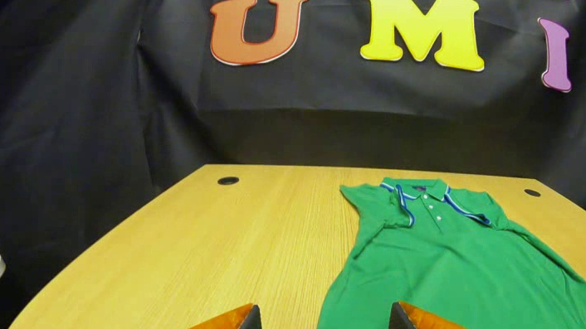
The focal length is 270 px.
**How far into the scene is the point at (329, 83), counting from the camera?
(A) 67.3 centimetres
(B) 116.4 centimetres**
(A)

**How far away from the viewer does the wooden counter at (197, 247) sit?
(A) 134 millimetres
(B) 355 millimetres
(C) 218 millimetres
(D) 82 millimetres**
(B)

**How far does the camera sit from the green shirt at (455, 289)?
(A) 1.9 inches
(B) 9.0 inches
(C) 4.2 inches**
(B)

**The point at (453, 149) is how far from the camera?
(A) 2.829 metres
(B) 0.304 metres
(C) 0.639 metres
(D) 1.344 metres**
(C)

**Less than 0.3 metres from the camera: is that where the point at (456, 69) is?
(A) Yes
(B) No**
(B)

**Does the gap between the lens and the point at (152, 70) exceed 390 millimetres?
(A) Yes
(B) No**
(A)

